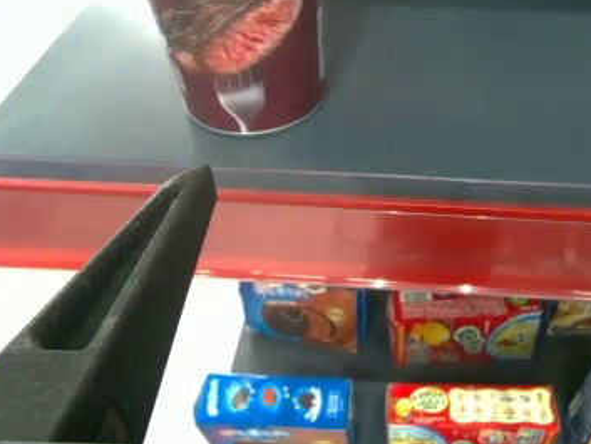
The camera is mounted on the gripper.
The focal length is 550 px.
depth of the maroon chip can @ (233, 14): 19.3 cm
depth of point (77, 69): 27.2 cm
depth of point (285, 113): 22.3 cm
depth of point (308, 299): 50.5 cm
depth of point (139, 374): 9.5 cm
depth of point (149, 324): 9.8 cm
